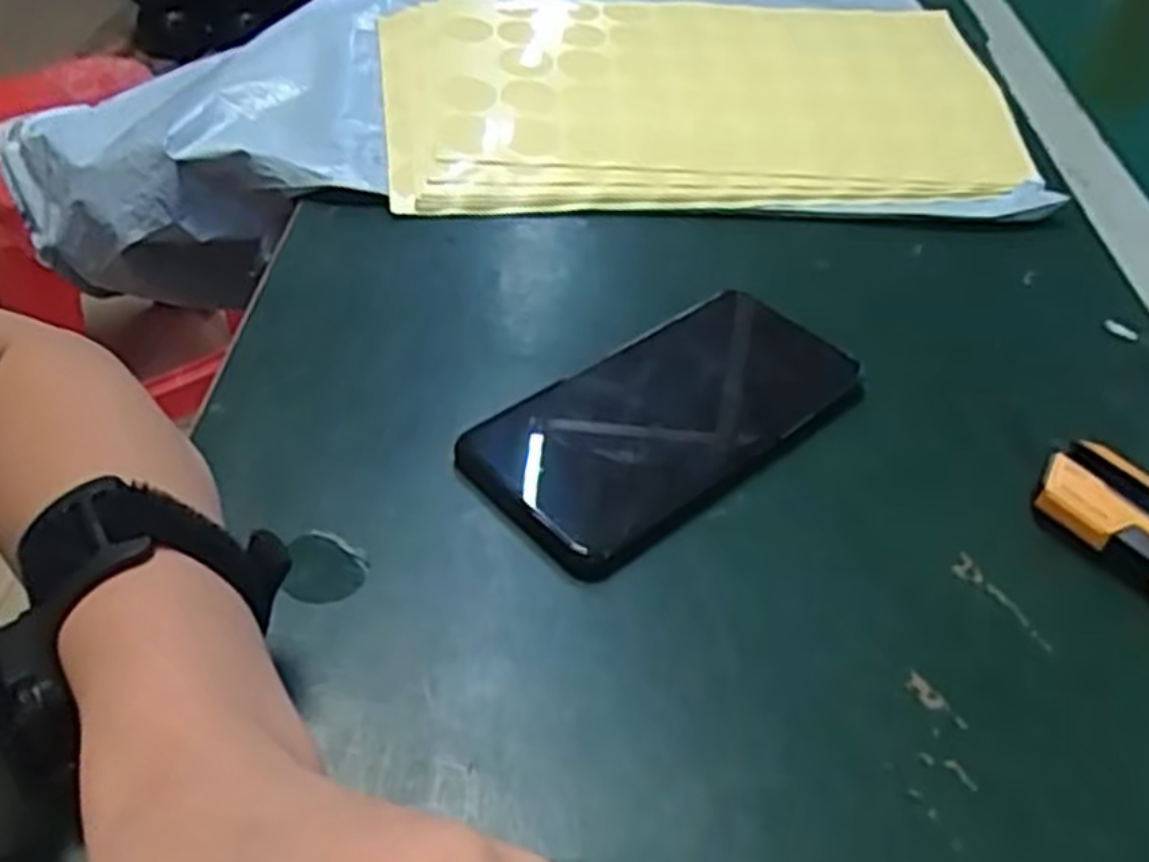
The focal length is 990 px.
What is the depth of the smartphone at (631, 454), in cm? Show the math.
Edges: (512, 523), (798, 323)
True size across the view ≈ 13.1 cm
Size in the image = √((798 - 512)² + (523 - 323)²) = 349 px
Depth = focal length · true size / size in the image = 990 · 13.1 / 349 = 37.2 cm
